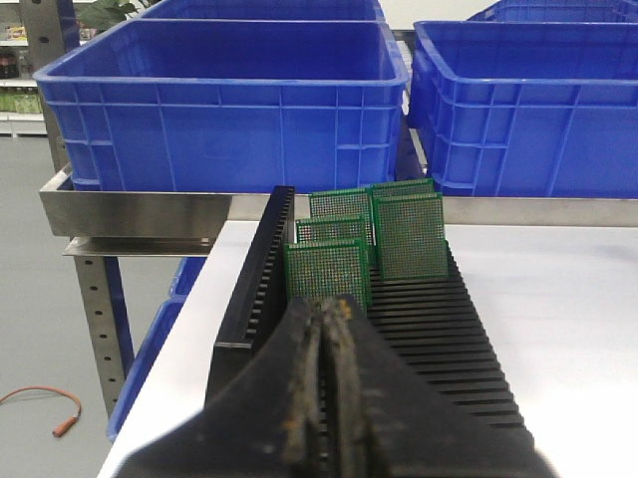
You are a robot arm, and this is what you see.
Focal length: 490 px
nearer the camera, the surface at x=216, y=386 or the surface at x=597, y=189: The surface at x=216, y=386.
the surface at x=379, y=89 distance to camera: 0.540m.
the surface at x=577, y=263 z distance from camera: 0.529m.
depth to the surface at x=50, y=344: 1.598m.
